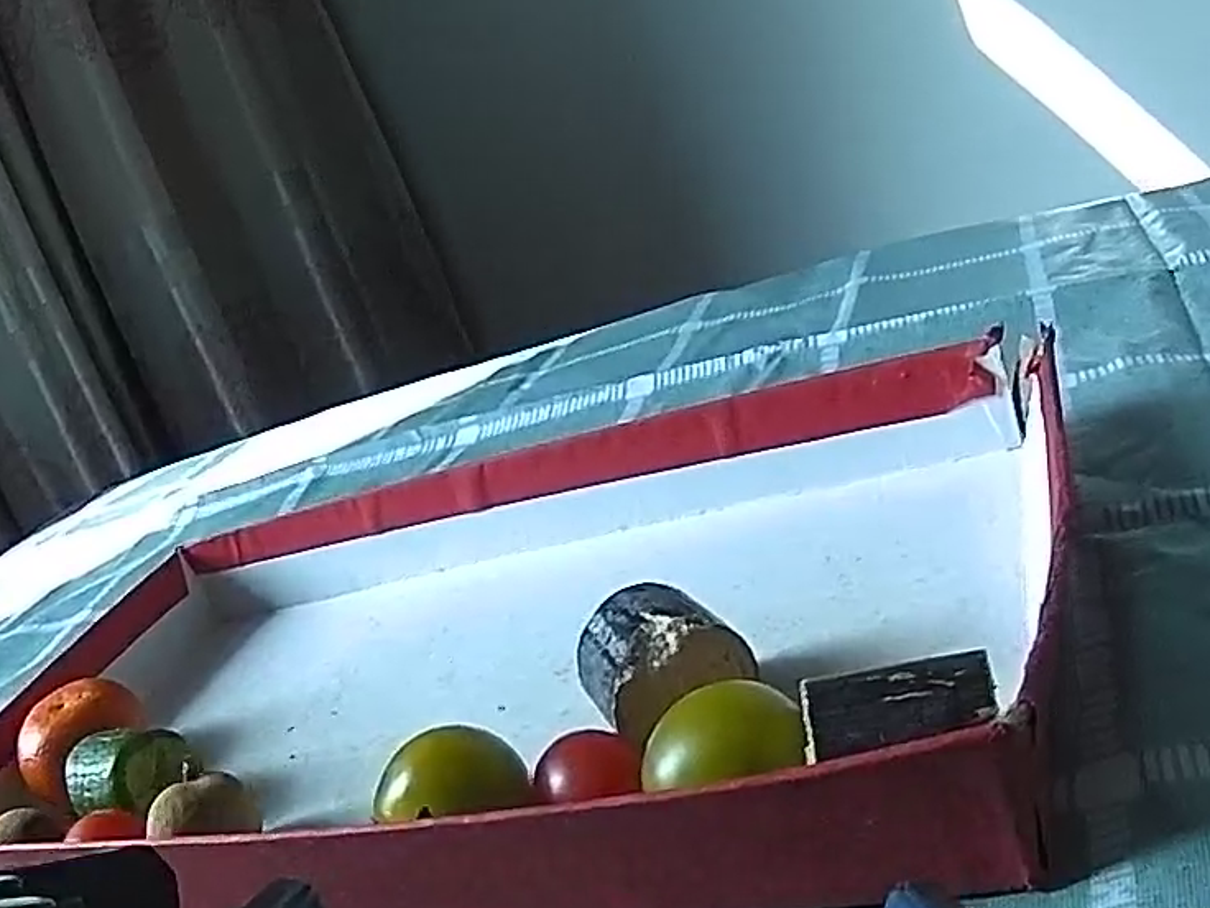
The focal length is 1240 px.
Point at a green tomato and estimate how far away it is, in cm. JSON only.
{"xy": [449, 770], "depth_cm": 24.8}
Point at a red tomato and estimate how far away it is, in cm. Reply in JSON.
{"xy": [92, 703], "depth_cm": 35.6}
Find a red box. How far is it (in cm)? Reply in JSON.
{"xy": [886, 510], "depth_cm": 34.5}
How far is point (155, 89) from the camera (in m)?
1.20
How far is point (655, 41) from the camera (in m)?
1.18
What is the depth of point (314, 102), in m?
1.36
